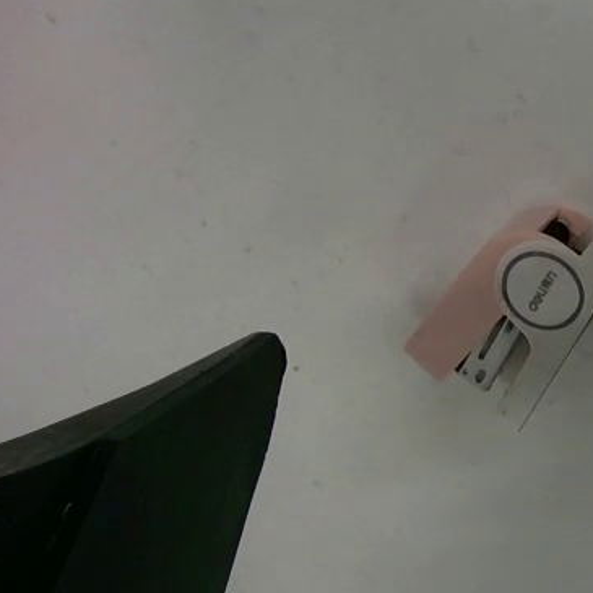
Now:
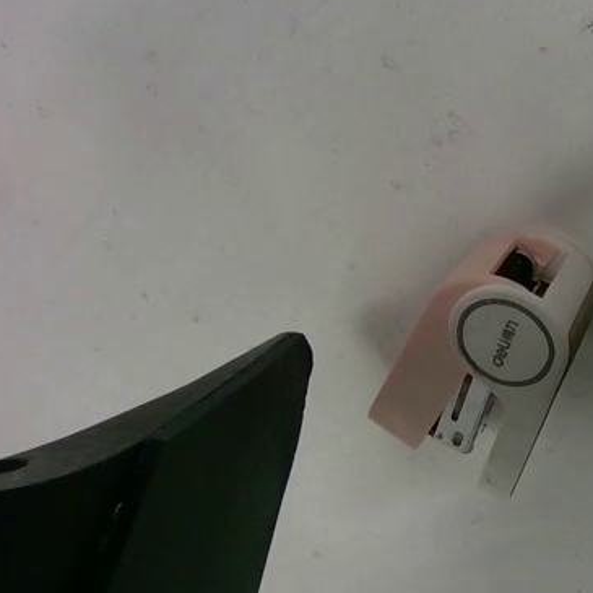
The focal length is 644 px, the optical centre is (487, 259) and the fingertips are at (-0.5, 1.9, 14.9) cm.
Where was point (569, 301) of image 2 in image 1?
out of view
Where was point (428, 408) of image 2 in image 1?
[458, 347]
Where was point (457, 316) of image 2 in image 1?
[505, 264]
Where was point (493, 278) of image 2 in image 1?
[539, 235]
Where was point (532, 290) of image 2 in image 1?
[571, 249]
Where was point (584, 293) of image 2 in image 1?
out of view
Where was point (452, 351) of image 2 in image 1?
[494, 294]
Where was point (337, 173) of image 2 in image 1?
[407, 134]
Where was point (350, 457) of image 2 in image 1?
[370, 392]
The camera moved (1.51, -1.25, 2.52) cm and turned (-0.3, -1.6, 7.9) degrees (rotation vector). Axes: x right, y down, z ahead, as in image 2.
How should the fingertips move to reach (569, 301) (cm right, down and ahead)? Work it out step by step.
Same point in image 1: out of view, so can't triangulate
Estimated depth ≈ 13.4 cm
Right of the camera = (x − centre x) × depth / focal length = (569 − 487) × 13.4 / 644 = 1.7 cm
Down from the camera = (y − centre y) × depth / focal length = (301 − 259) × 13.4 / 644 = 0.9 cm
From the fingertips = (right, down, depth) − fingertips = (1.7, 0.9, 13.4) − (-0.5, 1.9, 14.9) = (2.2, -1.0, -1.5) cm
Would the fingertips close on that exact spot? no
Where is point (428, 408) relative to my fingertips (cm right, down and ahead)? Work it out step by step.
Same point in image 1: (458, 347)
Lens distortion: small
Without the rotation = (458, 347) rotated by (0.3, 1.6, -7.9) degrees = (488, 345)
Parallax in y = 345 − 408 = -63 px
Pixels from centre = 345 − 259 = 86 px
Depth = (focal length × move down − pixels from centre × move ahead) / parallax = (644 × (-1.25) − 86 × 2.52) / (-63) = (-805 − 216.72) / (-63) = -1021.72 / (-63) = 16.2 cm
Right of the camera = (x − centre x) × depth / focal length = (428 − 487) × 16.2 / 644 = -1.5 cm
Down from the camera = (y − centre y) × depth / focal length = (408 − 259) × 16.2 / 644 = 3.7 cm
From the fingertips = (right, down, depth) − fingertips = (-1.5, 3.7, 16.2) − (-0.5, 1.9, 14.9) = (-1.0, 1.8, 1.3) cm
Would the fingertips close on that exact spot? no
